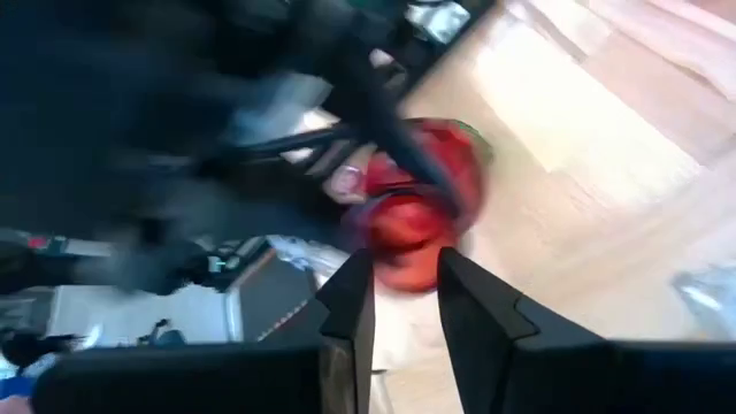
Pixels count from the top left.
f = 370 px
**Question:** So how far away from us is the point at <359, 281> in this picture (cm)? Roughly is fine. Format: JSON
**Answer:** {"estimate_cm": 8}

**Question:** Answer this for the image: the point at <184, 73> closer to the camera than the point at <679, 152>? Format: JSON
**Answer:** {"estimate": true}

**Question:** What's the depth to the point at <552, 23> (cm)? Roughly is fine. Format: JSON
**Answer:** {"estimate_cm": 43}

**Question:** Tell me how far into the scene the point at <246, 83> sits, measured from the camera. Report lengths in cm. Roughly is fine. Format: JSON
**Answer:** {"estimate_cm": 11}

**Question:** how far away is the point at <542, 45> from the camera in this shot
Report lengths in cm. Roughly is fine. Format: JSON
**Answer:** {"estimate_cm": 43}

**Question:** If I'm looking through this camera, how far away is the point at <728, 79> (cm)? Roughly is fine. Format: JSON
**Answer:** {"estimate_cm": 31}

